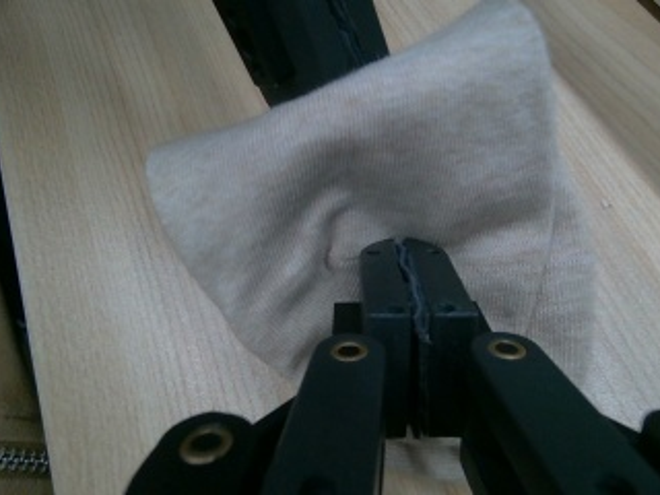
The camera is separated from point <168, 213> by 3.1in.
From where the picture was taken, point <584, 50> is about 5.7in away.
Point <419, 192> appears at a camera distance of 3.2in.
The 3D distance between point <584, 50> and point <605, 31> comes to 0.5in.
